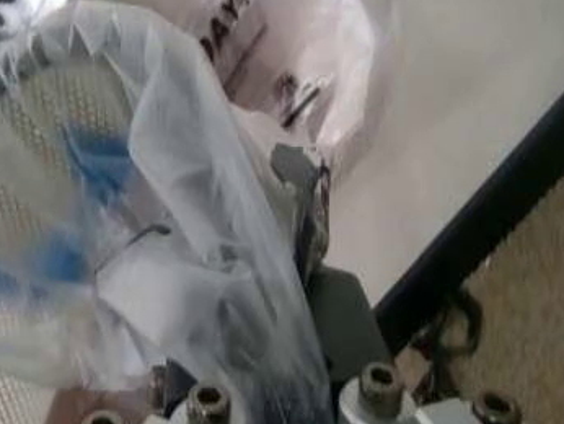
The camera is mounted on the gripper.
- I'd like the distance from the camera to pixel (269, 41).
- 38.5 centimeters.
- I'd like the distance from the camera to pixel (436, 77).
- 48.6 centimeters.
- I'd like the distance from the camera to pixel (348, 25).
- 36.5 centimeters.
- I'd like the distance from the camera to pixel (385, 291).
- 55.7 centimeters.
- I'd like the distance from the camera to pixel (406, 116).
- 49.3 centimeters.
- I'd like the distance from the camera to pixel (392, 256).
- 54.4 centimeters.
